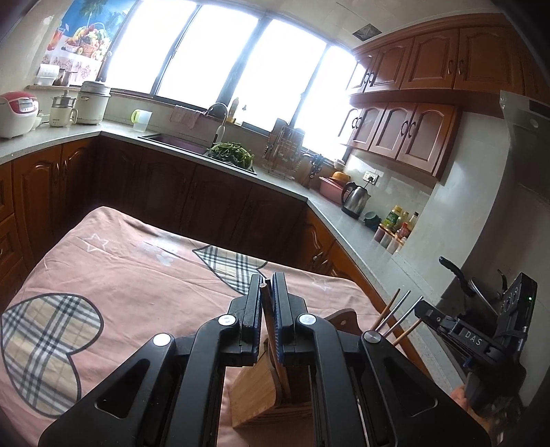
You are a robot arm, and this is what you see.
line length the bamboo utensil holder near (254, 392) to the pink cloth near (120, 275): 29.3cm.
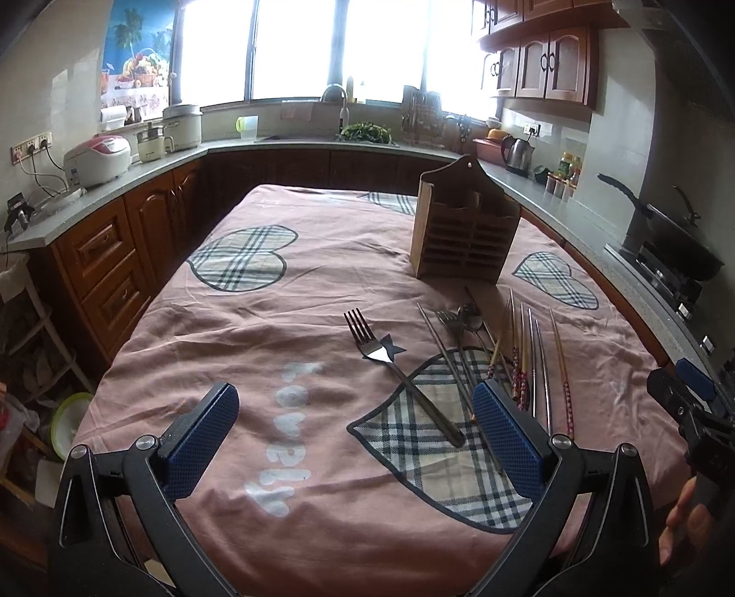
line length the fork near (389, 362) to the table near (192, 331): 21.8cm.
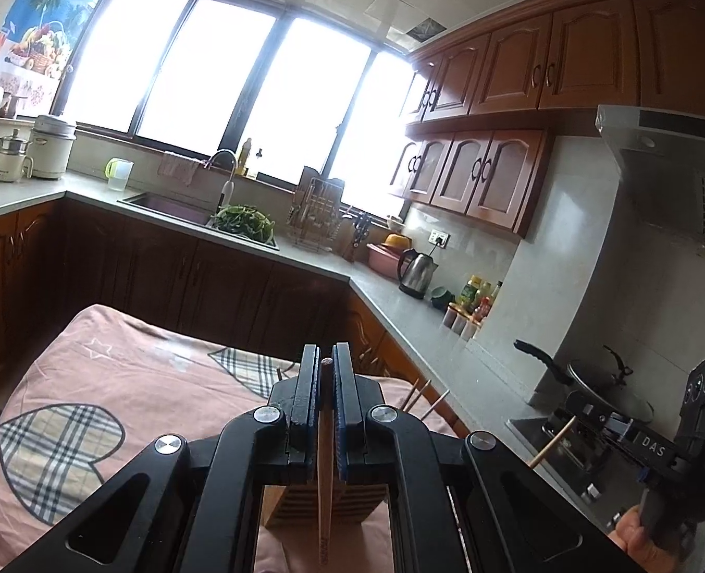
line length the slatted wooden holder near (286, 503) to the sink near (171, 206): 159.4cm.
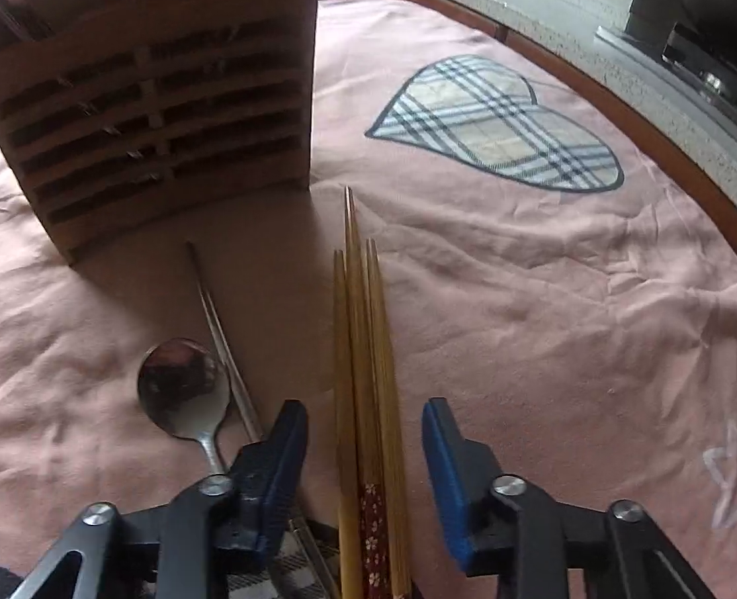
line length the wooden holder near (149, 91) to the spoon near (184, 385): 11.6cm.
